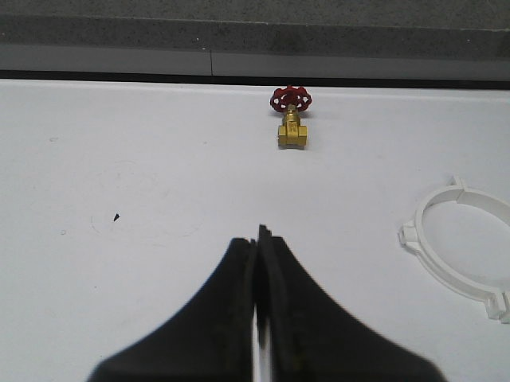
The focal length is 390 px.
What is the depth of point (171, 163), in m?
0.46
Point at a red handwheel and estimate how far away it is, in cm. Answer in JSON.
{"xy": [296, 95], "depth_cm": 49.0}
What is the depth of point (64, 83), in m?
0.55
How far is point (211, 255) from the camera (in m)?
0.38
